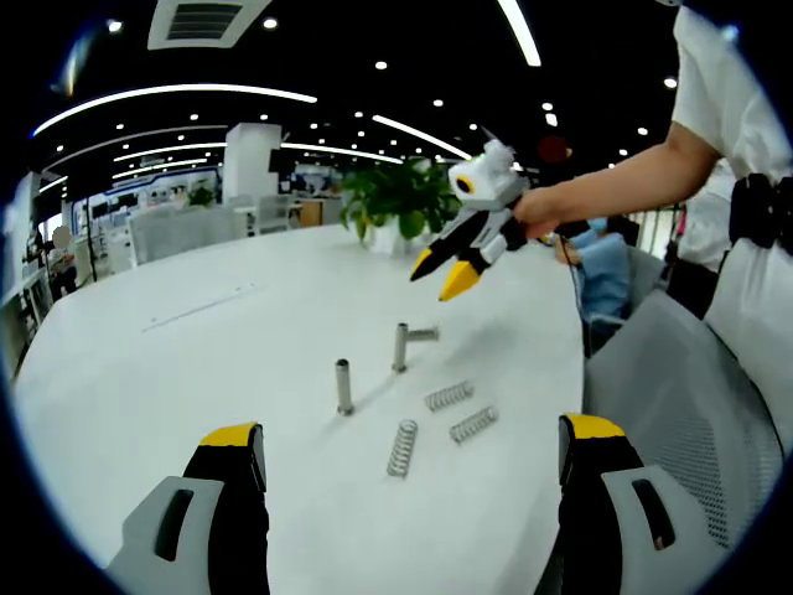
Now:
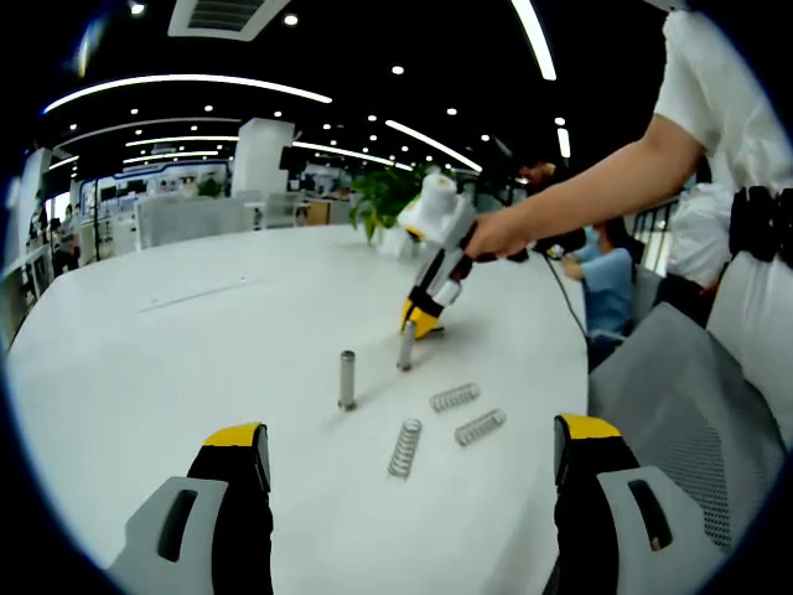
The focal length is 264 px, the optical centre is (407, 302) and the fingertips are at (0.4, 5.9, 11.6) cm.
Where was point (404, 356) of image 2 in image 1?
[399, 358]
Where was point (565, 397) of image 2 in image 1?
[561, 389]
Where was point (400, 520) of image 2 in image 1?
[399, 517]
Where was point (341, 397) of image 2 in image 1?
[339, 403]
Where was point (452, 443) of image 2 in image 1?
[448, 440]
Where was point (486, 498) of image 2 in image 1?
[482, 494]
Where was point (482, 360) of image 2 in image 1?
[477, 356]
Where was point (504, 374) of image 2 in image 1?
[500, 370]
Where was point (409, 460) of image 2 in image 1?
[406, 460]
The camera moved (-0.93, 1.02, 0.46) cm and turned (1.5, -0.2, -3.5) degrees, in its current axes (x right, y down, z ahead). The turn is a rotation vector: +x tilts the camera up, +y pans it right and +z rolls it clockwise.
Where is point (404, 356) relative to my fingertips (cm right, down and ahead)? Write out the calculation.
Match in image 1: (399, 358)
Lens distortion: small
With the camera's turn undone = (399, 358) rotated by (-1.5, 0.2, 3.5) degrees = (396, 365)
Shift in y = 365 - 356 = 9 px, too small to triangulate
Depth ≈ 27.9 cm
Right of the camera = (x - centre x) * depth / focal length = (404 - 407) * 27.9 / 264 = -0.3 cm
Down from the camera = (y - centre y) * depth / focal length = (356 - 302) * 27.9 / 264 = 5.7 cm
Offset = (right, down, depth) - fingertips = (-0.3, 5.7, 27.9) - (0.4, 5.9, 11.6) = (-0.7, -0.2, 16.3) cm
Between the fingers? no
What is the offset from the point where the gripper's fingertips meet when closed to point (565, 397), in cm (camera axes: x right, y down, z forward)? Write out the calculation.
Match in image 1: (561, 389)
Lens distortion: too large to triangulate
Depth ≈ 26.4 cm
Right of the camera ≈ 19.3 cm
Down from the camera ≈ 11.5 cm
Offset = (right, down, depth) - fingertips = (19.3, 11.5, 26.4) - (0.4, 5.9, 11.6) = (18.9, 5.6, 14.8) cm
Between the fingers? no
